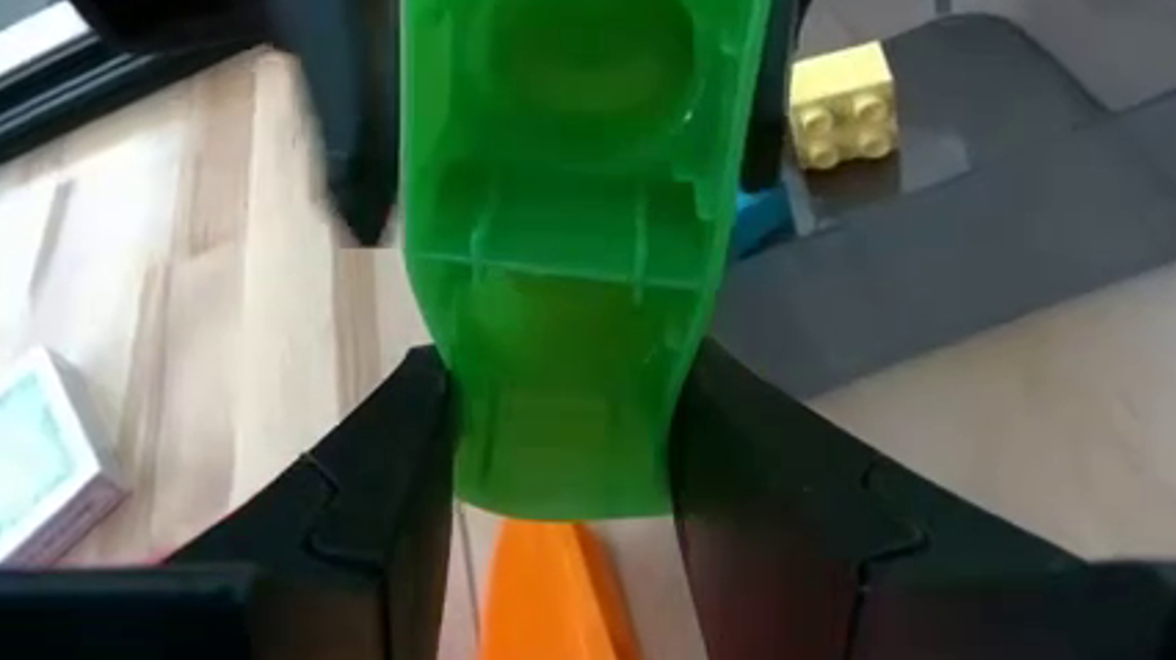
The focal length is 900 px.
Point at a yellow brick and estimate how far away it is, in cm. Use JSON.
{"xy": [843, 81], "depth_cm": 27.9}
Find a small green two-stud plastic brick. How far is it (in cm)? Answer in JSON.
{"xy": [586, 9], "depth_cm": 8.1}
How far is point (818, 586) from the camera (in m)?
0.07
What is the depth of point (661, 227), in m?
0.09
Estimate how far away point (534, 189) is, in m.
0.09
